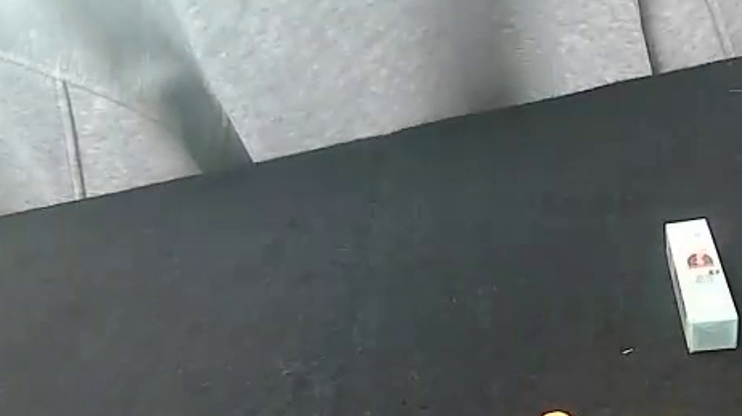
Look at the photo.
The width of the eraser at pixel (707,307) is 0.7 in.
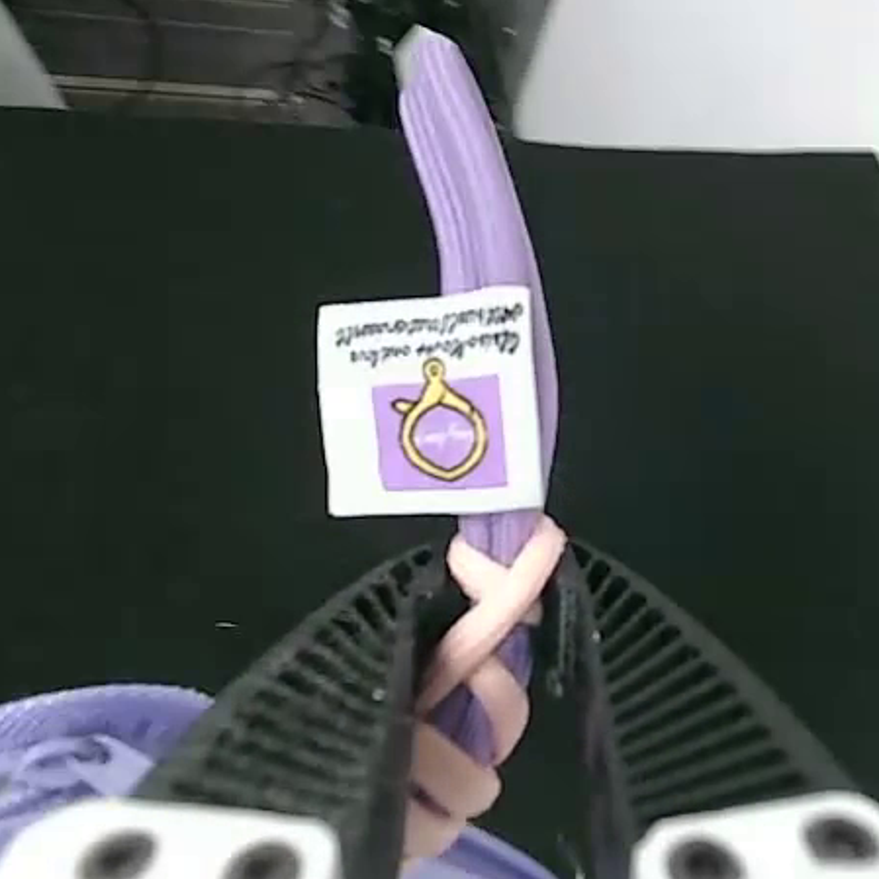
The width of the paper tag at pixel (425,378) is 1.2 in.
